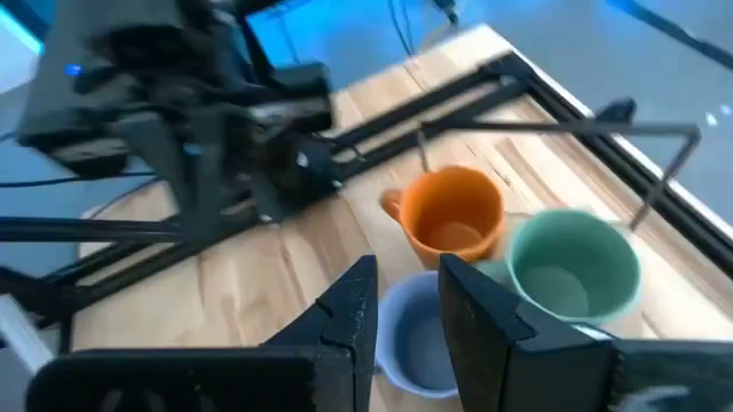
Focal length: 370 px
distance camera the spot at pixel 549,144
48.8 cm.

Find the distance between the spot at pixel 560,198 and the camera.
44.6 cm.

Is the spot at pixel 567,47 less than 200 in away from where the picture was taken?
Yes.

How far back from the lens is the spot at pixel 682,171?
131.2 cm.

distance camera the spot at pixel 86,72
21.5 cm.

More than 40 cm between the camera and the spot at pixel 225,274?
Yes.

